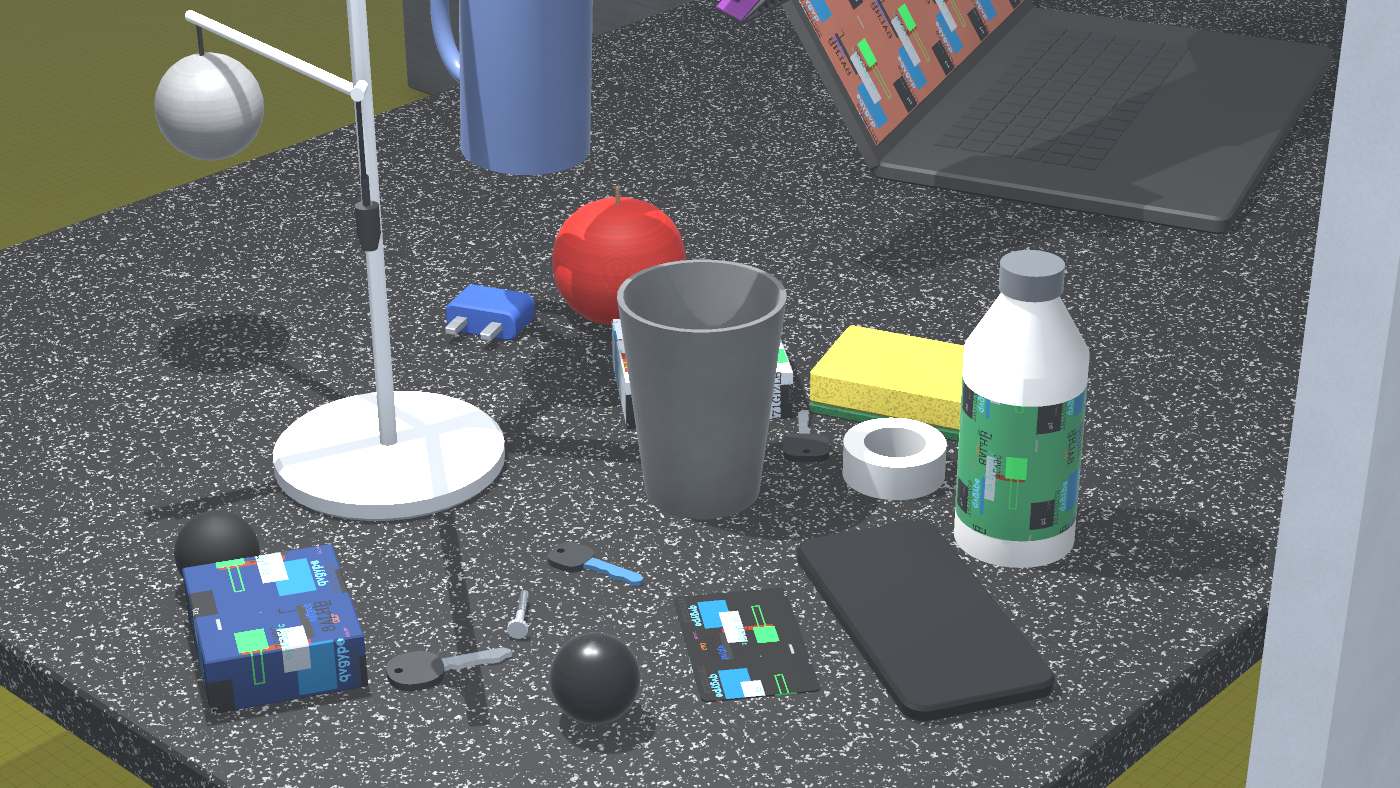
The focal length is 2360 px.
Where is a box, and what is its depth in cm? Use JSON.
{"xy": [274, 628], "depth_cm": 104.9}
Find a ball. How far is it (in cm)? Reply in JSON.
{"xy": [209, 106], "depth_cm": 122.3}
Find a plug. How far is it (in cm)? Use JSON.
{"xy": [367, 219], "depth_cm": 100.9}
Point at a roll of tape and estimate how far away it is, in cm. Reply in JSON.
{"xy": [894, 458], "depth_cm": 120.1}
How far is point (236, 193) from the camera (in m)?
1.56
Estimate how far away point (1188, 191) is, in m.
1.52
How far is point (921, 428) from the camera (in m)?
1.23
